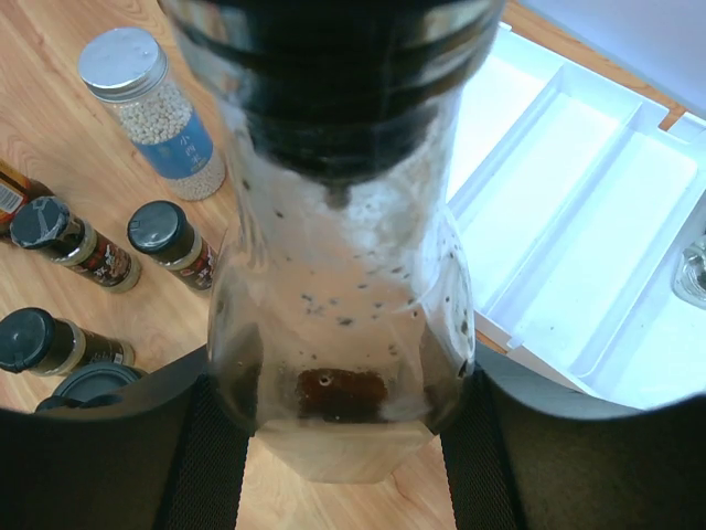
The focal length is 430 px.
how far away is the white divided plastic tray located at (577, 201) from the grey-lidded jar located at (124, 65)
Use mm. Tell me briefly.
=> Best guess: 383 millimetres.
The white divided plastic tray or the grey-lidded jar located at (124, 65), which one's closer? Answer in a sentence.
=> The grey-lidded jar is closer.
gripper aperture needed for the grey-lidded jar located at (124, 65)? Use mm. Tell me briefly.
=> Probably around 54 millimetres.
Longest side of the grey-lidded jar located at (124, 65) — how long? Use mm. Tell me briefly.
=> Around 152 millimetres long.
